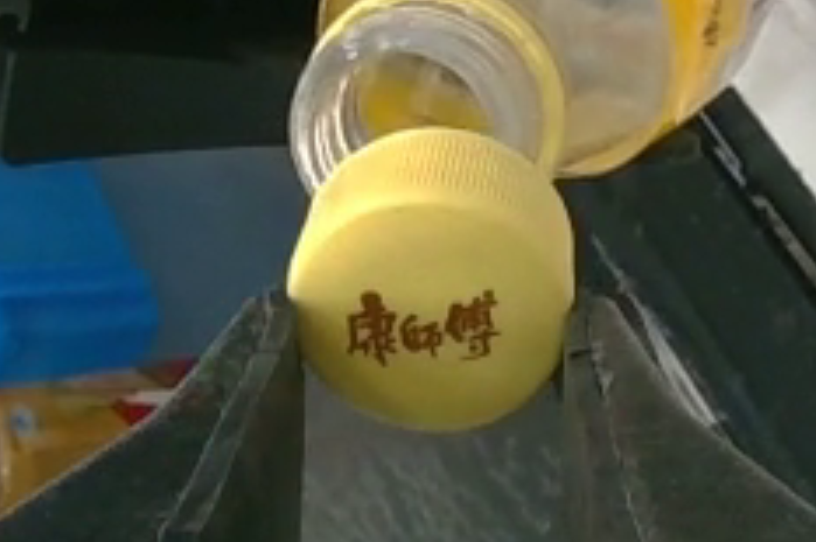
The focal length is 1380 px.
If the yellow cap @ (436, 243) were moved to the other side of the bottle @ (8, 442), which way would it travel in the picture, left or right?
left

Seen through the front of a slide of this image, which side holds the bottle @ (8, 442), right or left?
left

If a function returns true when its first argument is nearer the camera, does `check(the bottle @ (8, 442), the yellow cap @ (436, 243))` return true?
no

